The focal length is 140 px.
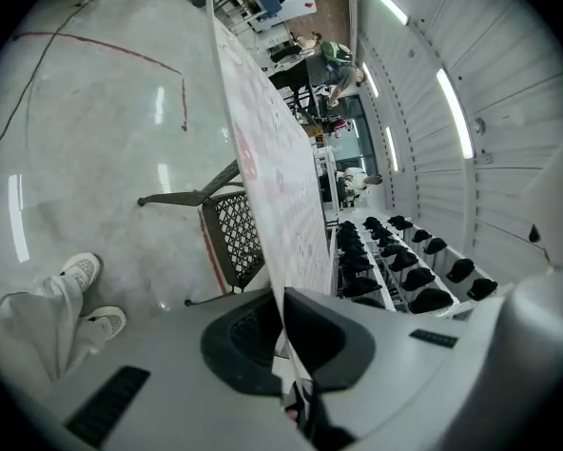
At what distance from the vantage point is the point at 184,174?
2.296 ft

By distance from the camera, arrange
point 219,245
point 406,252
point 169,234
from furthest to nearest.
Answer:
point 406,252, point 169,234, point 219,245

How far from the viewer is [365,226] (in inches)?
87.12

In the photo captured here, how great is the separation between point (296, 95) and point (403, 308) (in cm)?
357.4

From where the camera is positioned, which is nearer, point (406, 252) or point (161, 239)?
point (161, 239)

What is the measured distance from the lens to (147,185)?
51.0cm

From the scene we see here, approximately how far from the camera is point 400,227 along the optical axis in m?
1.764

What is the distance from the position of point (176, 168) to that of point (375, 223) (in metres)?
2.453

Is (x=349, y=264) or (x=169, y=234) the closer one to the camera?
(x=169, y=234)

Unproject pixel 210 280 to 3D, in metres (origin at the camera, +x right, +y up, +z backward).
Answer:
(-0.428, -0.335, -0.796)

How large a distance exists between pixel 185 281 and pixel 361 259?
1310 millimetres

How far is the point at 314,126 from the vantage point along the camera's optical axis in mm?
2210

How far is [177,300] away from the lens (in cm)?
57.8

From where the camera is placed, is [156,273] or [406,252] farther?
[406,252]

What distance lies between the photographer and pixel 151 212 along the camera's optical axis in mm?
529

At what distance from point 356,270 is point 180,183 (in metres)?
1.393

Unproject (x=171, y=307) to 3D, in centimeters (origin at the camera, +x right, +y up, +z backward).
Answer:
(-52.6, -40.2, -54.1)

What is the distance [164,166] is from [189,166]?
6.65 inches

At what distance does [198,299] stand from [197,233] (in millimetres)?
373

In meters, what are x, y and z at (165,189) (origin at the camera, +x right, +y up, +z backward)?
(-0.586, 0.177, -0.600)

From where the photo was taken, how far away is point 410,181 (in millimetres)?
3266

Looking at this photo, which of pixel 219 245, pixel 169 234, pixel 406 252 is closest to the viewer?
pixel 219 245

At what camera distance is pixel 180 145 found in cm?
66.8
